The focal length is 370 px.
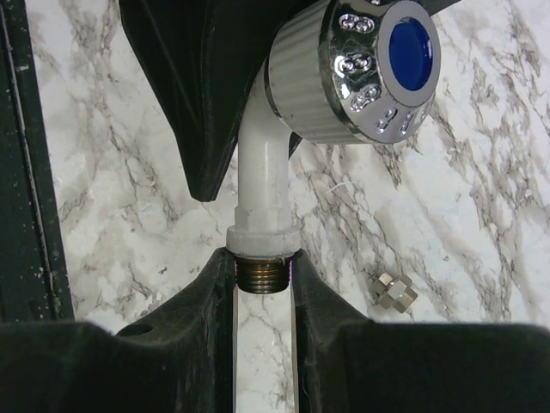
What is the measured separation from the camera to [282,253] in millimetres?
125

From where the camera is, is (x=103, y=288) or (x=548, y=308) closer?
(x=103, y=288)

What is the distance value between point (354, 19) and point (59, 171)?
393mm

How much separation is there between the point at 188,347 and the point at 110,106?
403 millimetres

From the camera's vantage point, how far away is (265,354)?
1.298ft

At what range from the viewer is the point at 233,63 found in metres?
0.10

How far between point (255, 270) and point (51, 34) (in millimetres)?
427

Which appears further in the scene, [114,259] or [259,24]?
[114,259]

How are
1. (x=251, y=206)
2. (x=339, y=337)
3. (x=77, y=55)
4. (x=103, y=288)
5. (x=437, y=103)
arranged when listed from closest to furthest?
(x=339, y=337), (x=251, y=206), (x=103, y=288), (x=77, y=55), (x=437, y=103)

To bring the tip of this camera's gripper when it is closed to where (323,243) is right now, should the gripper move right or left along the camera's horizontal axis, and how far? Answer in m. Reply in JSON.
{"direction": "right", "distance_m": 0.059}

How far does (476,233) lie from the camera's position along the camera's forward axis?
458 mm

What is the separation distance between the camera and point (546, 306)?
458 mm

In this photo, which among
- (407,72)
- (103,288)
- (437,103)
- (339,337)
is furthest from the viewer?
(437,103)

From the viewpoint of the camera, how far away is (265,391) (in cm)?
39.0

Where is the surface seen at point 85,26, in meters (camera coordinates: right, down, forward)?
(-0.213, -0.202, 0.418)

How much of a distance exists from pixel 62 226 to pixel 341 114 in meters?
0.38

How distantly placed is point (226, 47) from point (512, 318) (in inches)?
19.60

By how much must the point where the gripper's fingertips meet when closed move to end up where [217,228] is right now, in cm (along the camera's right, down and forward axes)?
(-5.9, 0.4, 25.9)

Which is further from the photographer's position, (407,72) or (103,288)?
(103,288)

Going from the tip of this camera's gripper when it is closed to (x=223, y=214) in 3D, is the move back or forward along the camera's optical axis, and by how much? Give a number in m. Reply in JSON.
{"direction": "forward", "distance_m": 0.262}

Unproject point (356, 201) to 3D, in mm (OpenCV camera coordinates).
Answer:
(95, -6, 438)

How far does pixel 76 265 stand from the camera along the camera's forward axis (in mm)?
379

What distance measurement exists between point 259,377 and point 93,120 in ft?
1.08

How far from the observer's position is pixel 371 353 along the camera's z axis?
3.5 centimetres

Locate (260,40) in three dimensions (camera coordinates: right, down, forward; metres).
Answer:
(-0.004, -0.043, 0.096)

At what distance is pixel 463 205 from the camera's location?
46.0 cm

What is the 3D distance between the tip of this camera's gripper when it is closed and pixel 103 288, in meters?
0.29
